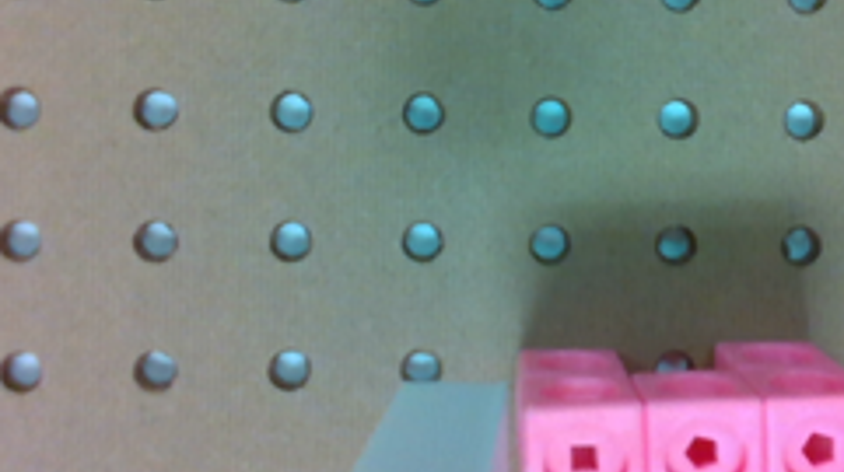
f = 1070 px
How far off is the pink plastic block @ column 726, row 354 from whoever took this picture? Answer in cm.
Measured from the camera, the pink plastic block @ column 726, row 354 is 20.8 cm away.

